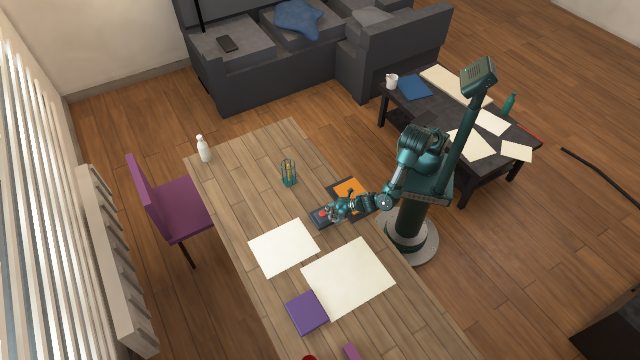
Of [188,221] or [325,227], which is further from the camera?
[188,221]

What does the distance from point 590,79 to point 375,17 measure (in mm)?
2342

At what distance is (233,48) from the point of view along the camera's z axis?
3175 millimetres

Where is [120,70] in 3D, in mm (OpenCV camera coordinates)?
(-1905, -1045, 3636)

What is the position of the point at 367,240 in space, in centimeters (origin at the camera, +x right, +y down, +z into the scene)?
(23.0, 29.3, 184.5)

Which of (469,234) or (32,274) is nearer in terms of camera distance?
(32,274)

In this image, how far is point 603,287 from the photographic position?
8.196ft

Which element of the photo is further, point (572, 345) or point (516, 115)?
point (516, 115)

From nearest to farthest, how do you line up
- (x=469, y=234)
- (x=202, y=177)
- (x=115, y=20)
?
(x=202, y=177), (x=469, y=234), (x=115, y=20)

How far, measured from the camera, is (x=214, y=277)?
2.527 metres

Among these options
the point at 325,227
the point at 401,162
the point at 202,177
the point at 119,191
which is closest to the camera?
the point at 401,162

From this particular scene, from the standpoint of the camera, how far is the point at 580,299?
96.36 inches

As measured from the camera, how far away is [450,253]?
2645mm

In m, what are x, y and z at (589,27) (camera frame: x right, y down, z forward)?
(3.159, -1.788, 4.465)

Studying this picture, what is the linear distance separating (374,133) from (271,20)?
1412mm

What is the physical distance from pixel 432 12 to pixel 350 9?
31.55 inches

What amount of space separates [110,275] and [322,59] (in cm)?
255.2

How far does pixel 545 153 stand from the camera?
3.229 m

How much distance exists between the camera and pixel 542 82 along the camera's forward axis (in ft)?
12.544

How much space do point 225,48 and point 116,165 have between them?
131.6 centimetres

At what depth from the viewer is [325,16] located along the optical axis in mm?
3551

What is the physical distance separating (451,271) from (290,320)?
4.559 ft

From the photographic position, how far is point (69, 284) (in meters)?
1.403
